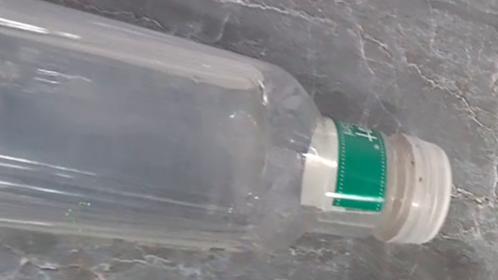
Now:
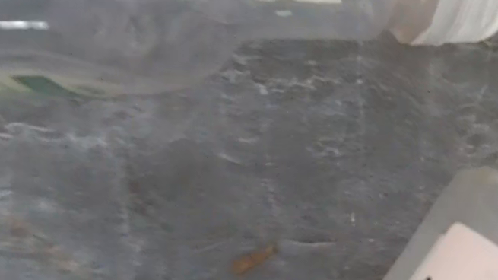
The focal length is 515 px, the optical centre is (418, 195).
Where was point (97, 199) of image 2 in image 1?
out of view
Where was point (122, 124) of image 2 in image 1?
[211, 262]
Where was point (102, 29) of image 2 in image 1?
[255, 230]
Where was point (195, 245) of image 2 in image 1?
out of view
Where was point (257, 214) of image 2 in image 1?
out of view
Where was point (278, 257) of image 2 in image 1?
out of view
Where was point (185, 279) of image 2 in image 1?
out of view
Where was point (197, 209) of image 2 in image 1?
out of view
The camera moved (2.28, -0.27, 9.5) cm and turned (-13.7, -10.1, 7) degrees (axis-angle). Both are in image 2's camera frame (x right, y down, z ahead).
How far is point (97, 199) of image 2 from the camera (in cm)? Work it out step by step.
Match in image 1: out of view, so can't triangulate
Estimated depth ~ 11.4 cm
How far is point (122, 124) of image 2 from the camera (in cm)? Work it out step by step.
Match in image 1: (211, 262)
Lens distortion: small
With the camera's turn undone = (211, 262) rotated by (13.7, 10.1, -7) degrees = (313, 156)
Disparity in x = 313 - 122 = 191 px
Pixels from centre = 313 - 418 = -105 px
Depth = (focal length * move right - pixels from centre * move ahead) / disparity = (515 * 2.28 - (-105) * 9.5) / 191 = (1174.2 - (-997.5)) / 191 = 2171.7 / 191 = 11.4 cm
